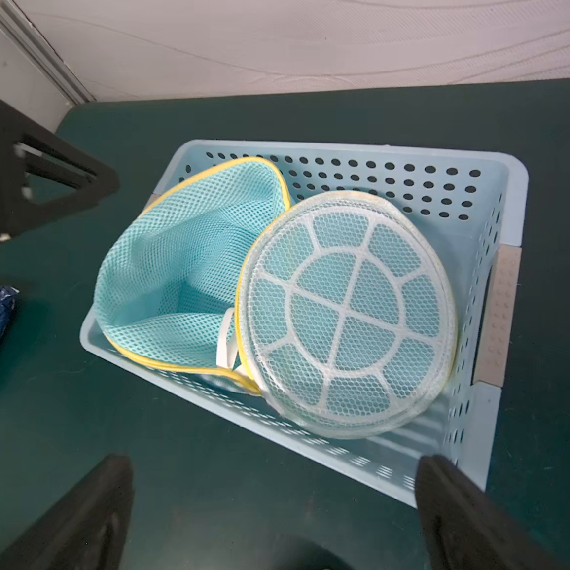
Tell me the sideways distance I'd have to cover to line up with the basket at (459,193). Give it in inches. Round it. Right: 6in
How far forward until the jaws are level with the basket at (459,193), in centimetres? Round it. Approx. 21cm
